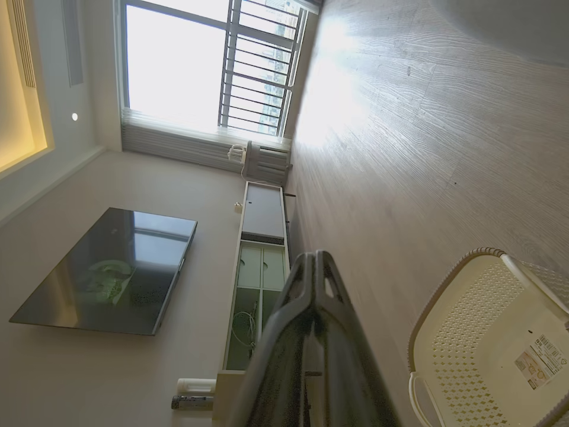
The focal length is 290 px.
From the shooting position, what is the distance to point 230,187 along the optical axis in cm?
349.9

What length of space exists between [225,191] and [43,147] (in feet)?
5.853

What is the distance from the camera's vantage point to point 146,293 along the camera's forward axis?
1.978 m

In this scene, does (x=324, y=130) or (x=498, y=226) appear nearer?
(x=498, y=226)

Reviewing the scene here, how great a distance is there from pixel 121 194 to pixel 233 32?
7.535 ft

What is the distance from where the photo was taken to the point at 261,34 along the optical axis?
3.547 meters

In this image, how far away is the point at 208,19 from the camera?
358.3 centimetres

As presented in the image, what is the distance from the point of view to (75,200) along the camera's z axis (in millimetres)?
2905

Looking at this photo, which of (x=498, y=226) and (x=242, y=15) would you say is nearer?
(x=498, y=226)

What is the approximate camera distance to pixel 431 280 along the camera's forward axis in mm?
738

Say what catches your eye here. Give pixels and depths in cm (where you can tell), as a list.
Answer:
- floor [348, 83]: 169.9 cm
- window [194, 66]

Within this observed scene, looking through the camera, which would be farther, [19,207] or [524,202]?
[19,207]

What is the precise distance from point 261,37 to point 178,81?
4.050 feet

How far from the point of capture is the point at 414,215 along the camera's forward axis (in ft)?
2.807

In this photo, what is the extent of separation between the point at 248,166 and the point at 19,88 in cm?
218.9

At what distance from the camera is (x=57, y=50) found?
10.081 feet

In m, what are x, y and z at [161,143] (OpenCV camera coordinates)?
(-1.567, -0.902, 3.896)

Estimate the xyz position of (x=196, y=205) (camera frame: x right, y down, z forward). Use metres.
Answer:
(-0.891, -0.081, 3.087)
